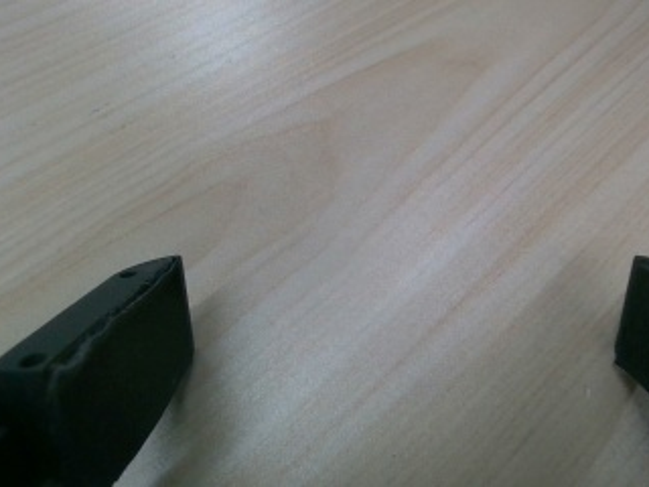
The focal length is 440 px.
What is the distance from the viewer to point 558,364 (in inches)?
3.68

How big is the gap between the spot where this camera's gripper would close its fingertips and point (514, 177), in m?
0.042

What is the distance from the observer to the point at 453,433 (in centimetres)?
8.9

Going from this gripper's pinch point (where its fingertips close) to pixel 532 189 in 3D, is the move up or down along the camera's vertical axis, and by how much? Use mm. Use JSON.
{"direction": "up", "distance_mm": 22}

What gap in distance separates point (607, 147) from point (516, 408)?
0.079 meters

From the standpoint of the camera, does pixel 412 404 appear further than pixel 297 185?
No

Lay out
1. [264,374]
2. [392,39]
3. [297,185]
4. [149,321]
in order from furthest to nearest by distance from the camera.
[392,39]
[297,185]
[264,374]
[149,321]

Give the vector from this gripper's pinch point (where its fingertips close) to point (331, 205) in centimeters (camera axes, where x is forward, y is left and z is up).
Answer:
(0.3, 1.7, 1.7)

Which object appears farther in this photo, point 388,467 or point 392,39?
point 392,39

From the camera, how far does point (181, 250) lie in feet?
0.369

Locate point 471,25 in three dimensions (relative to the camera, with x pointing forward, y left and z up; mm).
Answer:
(144, -49, 73)

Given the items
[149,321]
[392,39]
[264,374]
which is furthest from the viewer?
[392,39]

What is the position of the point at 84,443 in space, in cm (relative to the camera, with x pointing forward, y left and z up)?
(5.8, 3.0, -2.5)

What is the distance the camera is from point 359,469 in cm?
8.8

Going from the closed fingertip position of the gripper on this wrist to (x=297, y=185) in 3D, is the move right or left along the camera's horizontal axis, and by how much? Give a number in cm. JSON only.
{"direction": "left", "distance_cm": 2.6}

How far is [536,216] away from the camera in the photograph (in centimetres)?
11.0

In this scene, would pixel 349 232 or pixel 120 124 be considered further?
pixel 120 124

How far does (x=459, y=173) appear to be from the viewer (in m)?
0.117

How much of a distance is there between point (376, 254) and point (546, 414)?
0.051 metres

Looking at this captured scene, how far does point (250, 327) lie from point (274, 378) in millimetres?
13

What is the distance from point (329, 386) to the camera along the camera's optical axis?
95mm

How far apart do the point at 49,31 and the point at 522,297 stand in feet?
0.556

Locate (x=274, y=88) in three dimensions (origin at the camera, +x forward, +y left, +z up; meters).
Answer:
(0.136, 0.015, 0.047)

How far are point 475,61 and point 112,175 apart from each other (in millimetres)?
113

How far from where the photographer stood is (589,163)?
0.382 feet

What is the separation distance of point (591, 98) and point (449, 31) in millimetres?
50

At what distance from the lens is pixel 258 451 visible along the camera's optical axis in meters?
0.090
